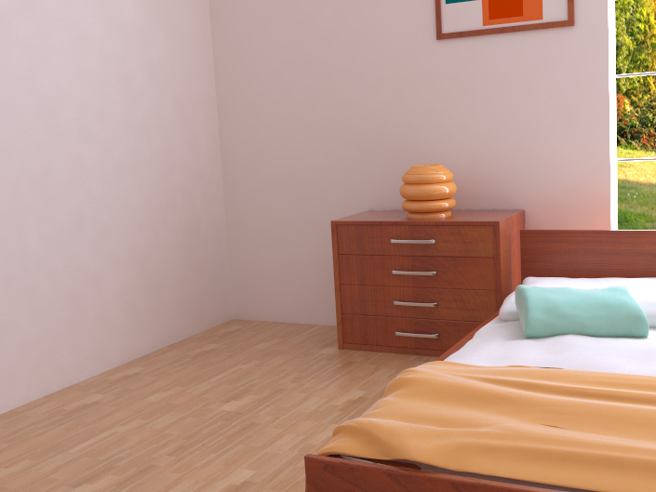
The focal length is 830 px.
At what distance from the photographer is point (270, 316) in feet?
15.1

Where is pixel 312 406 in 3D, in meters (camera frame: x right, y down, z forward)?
(-0.06, 0.62, 3.17)

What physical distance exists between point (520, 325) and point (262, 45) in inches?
88.0

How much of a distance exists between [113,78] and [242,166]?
0.95 metres

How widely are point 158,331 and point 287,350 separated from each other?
67cm

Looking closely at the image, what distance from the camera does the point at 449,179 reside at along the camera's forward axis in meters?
3.75

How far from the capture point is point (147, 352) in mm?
4087

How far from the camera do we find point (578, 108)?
366cm

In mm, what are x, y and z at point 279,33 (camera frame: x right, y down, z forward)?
(-253, -1111, 4313)

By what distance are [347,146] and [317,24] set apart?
64 centimetres

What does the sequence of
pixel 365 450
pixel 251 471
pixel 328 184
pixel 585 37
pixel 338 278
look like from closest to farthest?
pixel 365 450, pixel 251 471, pixel 585 37, pixel 338 278, pixel 328 184

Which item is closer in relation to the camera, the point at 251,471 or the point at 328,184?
the point at 251,471

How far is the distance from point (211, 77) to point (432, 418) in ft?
9.66

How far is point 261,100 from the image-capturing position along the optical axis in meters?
4.43

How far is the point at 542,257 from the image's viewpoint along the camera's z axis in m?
3.59

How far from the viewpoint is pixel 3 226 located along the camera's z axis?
10.9 feet

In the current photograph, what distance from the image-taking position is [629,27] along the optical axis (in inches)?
212

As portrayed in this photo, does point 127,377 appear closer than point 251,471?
No

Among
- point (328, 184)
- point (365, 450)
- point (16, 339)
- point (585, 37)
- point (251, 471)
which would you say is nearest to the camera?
point (365, 450)

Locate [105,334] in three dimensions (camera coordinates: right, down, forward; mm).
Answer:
(-1024, 407, 3829)

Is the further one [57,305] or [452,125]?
[452,125]

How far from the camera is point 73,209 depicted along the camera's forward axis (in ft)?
11.9

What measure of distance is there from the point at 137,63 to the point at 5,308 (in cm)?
136
